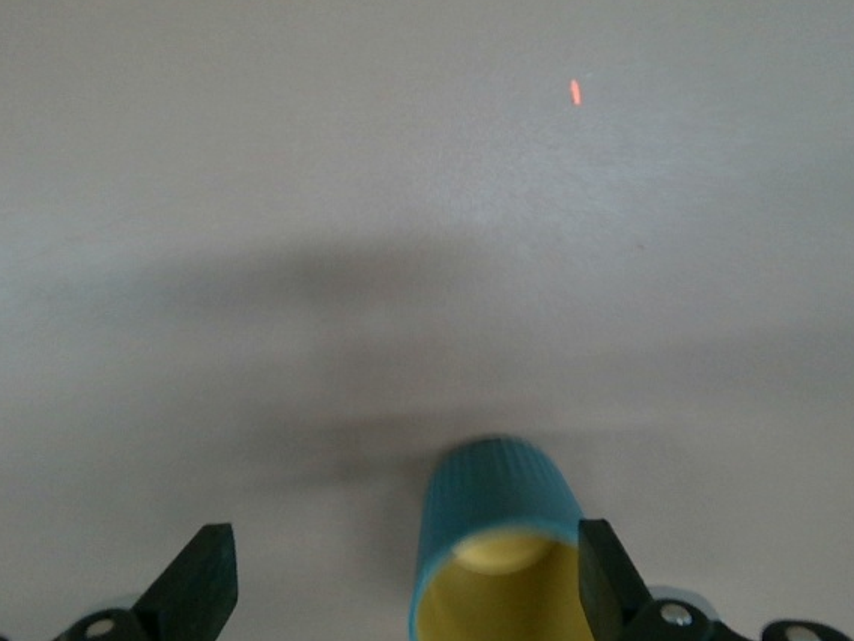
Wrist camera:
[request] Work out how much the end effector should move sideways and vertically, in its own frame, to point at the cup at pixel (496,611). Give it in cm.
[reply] 3.6 cm right / 9.3 cm down
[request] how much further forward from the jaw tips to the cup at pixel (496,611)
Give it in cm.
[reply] 10.4 cm
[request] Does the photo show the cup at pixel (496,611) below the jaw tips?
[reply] yes
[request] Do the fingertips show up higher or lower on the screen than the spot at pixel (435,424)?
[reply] lower
